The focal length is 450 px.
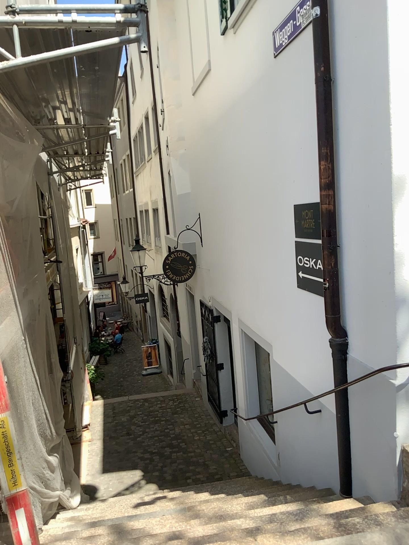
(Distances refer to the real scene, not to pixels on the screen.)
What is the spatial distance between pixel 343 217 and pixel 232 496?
8.37ft

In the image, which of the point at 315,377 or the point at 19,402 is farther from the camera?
the point at 315,377

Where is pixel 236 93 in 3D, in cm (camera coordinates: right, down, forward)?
(33, -190, 486)

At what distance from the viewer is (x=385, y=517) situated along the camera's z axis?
2.26m

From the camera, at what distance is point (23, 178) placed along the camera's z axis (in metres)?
3.88

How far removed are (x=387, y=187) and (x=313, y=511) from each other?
6.32 feet

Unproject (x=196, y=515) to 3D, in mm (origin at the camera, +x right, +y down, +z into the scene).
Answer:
(-67, 1765, 3279)

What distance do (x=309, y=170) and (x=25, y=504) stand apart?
293 centimetres

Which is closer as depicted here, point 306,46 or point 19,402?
point 19,402

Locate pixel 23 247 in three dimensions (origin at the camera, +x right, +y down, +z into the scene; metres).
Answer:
(-1.56, -0.21, 3.89)

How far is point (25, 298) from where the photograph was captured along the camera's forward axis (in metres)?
3.78

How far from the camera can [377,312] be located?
105 inches

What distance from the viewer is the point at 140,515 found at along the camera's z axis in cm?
355

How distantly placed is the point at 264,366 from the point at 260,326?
45 centimetres

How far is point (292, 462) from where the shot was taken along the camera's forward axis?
4.45m

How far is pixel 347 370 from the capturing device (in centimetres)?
309

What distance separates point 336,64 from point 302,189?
97 centimetres

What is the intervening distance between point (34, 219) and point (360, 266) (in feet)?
10.1

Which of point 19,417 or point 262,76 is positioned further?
point 262,76

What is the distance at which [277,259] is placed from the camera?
4238mm

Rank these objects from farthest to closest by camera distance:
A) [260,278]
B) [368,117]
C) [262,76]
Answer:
[260,278] > [262,76] > [368,117]

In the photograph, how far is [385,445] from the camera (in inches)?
105

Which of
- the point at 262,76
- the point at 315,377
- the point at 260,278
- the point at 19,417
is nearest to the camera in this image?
the point at 19,417
